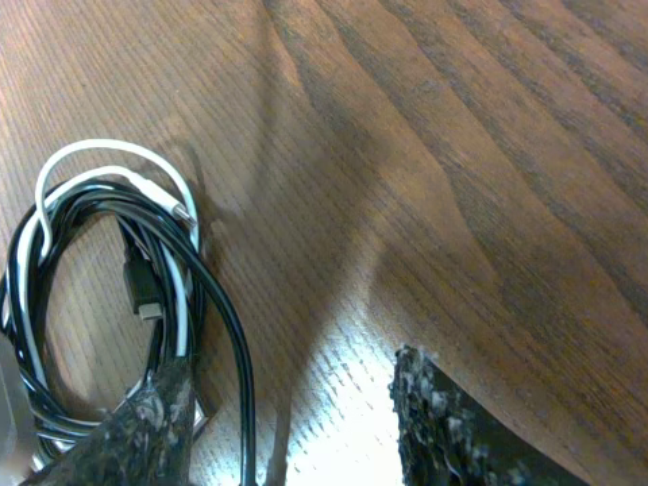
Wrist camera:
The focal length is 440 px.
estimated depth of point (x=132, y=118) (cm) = 18.4
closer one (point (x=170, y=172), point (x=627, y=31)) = point (x=627, y=31)
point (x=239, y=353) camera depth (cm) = 14.2
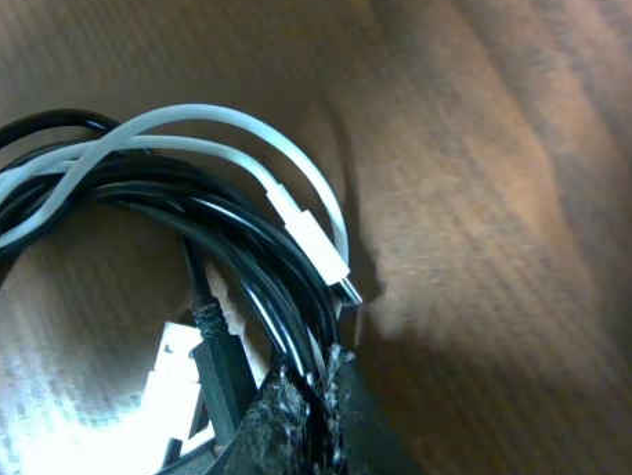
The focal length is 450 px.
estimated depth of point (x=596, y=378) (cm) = 9.8
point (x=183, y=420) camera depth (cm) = 10.5
